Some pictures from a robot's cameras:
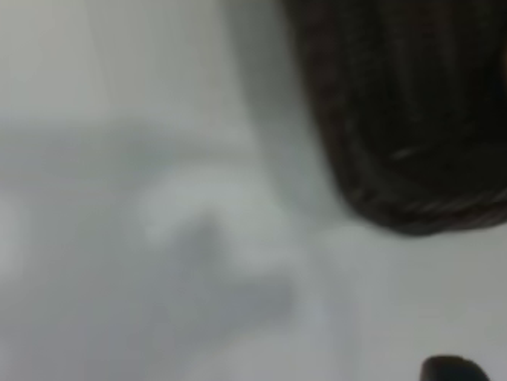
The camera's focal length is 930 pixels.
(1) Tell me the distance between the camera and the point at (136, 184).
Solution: 45.2 centimetres
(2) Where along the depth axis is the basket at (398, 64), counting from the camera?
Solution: 45.3 centimetres
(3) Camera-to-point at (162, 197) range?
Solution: 45.4 centimetres
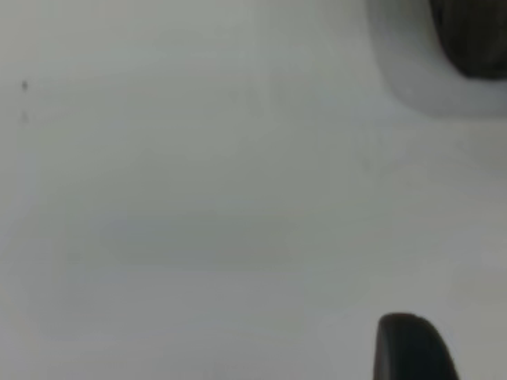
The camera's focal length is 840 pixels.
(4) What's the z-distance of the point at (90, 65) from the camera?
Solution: 49.4 centimetres
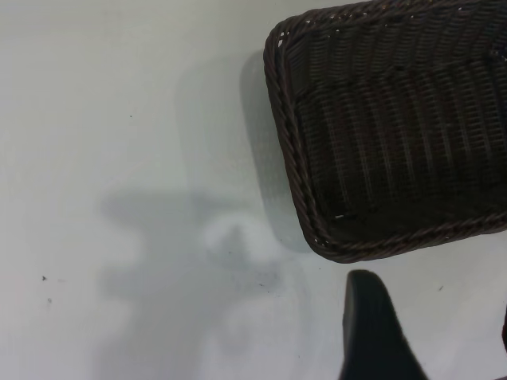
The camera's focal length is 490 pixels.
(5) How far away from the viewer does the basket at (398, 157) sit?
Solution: 46.9 centimetres
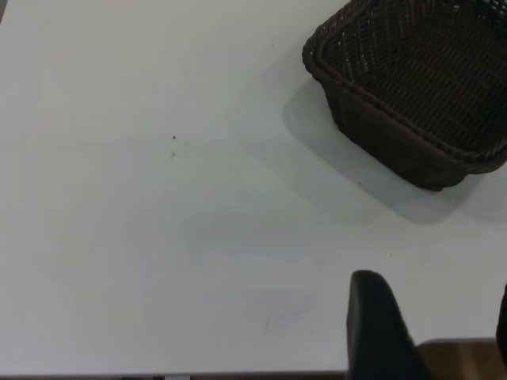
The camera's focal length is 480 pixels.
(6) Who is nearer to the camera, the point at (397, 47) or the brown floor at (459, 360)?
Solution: the brown floor at (459, 360)
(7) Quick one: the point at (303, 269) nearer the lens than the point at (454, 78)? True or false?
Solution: true
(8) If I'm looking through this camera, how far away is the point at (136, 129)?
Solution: 50.2 centimetres
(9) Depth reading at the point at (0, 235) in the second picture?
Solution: 44.6 centimetres
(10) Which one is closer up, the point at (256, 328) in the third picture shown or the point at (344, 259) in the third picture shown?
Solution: the point at (344, 259) in the third picture shown
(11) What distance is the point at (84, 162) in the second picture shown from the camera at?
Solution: 46.7 centimetres
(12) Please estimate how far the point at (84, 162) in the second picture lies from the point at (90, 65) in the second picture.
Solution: 6.4 centimetres
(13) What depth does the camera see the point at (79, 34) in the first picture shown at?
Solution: 44.8 centimetres
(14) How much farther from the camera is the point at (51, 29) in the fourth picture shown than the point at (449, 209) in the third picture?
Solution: 13.8 centimetres
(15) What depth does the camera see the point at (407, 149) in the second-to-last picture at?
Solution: 47.0 centimetres
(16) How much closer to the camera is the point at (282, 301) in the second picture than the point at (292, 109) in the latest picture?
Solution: 7.8 centimetres
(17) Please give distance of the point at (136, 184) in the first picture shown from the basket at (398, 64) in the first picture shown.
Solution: 13.9 centimetres
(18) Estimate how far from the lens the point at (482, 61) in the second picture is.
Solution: 47.8 centimetres
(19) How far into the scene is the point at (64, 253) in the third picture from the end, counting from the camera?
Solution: 44.4 centimetres
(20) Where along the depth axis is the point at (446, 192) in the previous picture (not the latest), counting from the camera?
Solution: 46.8 centimetres
